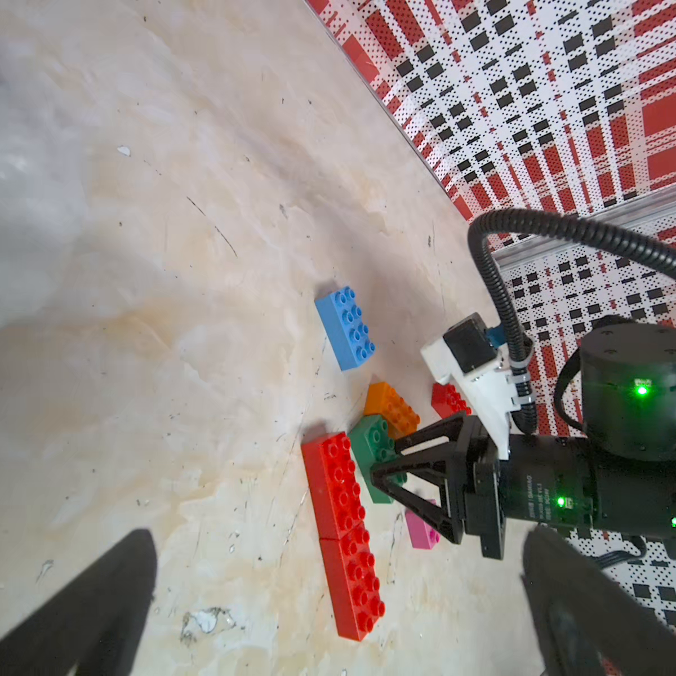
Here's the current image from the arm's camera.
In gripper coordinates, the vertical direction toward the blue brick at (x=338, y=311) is down.
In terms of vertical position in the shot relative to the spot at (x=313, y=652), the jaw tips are further up.
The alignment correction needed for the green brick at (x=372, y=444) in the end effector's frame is 2.9 cm right and 13.3 cm down.
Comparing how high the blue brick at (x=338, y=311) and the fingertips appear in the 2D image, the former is higher.
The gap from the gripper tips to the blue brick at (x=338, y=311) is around 23.7 cm.
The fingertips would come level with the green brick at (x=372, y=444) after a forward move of 18.2 cm.
